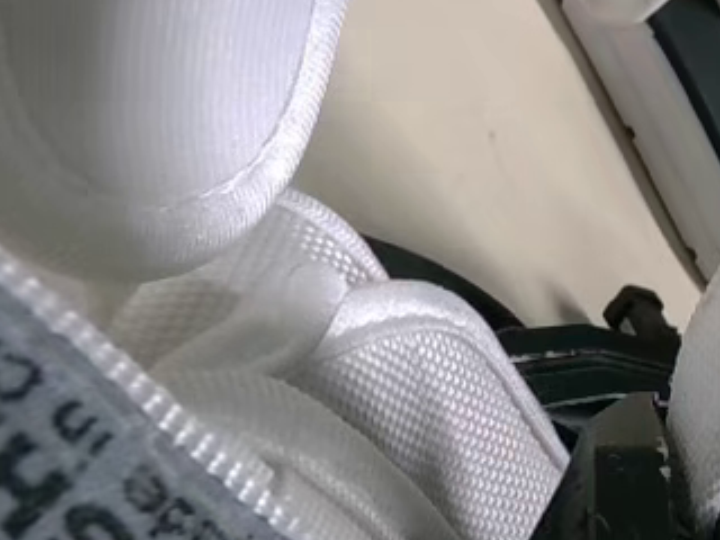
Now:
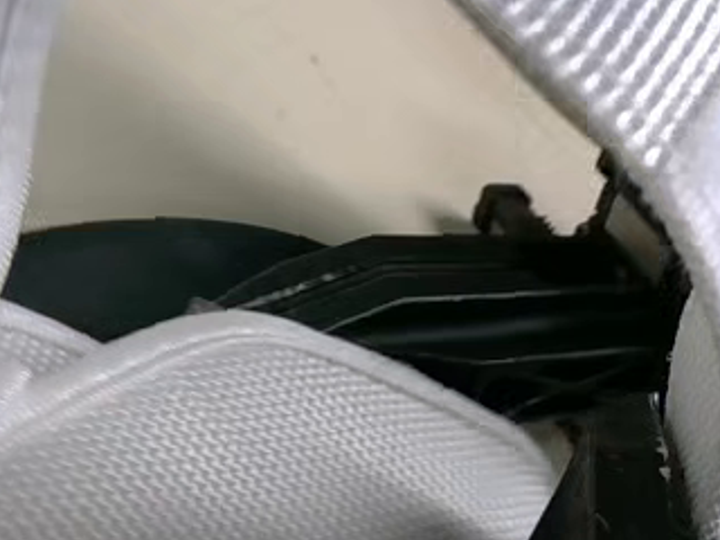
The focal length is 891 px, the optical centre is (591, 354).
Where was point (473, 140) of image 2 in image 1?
[602, 242]
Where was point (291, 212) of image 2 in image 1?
[457, 266]
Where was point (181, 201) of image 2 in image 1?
[375, 231]
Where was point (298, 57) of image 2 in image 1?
[480, 129]
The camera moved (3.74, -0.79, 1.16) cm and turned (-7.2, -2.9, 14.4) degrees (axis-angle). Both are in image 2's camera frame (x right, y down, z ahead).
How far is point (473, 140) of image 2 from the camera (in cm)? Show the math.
In image 1: (602, 242)
Lens distortion: small
Corrected for the turn = (602, 242) rotated by (7.2, 2.9, -14.4) degrees = (604, 122)
Parallax in x = 604 − 473 = 131 px
Pixels from centre = 604 − 591 = 13 px
Depth = (focal length × move right − pixels from centre × move ahead) / parallax = (891 × 3.74 − 13 × 1.16) / 131 = (3332.34 − 15.08) / 131 = 3317.26 / 131 = 25.3 cm
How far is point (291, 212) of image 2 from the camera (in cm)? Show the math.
In image 1: (457, 266)
Lens distortion: small
Corrected for the turn = (457, 266) rotated by (7.2, 2.9, -14.4) degrees = (468, 184)
Parallax in x = 468 − 291 = 177 px
Pixels from centre = 468 − 591 = -123 px
Depth = (focal length × move right − pixels from centre × move ahead) / parallax = (891 × 3.74 − (-123) × 1.16) / 177 = (3332.34 − (-142.68)) / 177 = 3475.02 / 177 = 19.6 cm
